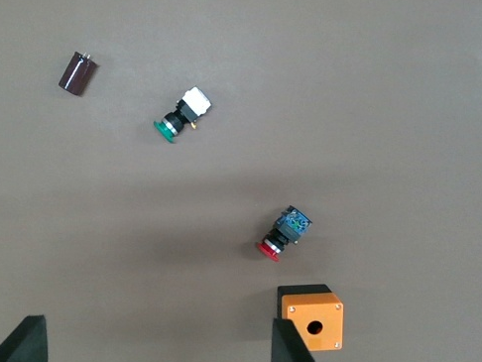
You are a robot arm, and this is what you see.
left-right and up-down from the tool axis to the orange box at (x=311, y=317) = 186 millimeters to the right, 163 millimeters down.
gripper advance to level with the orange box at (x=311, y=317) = 348 millimeters.
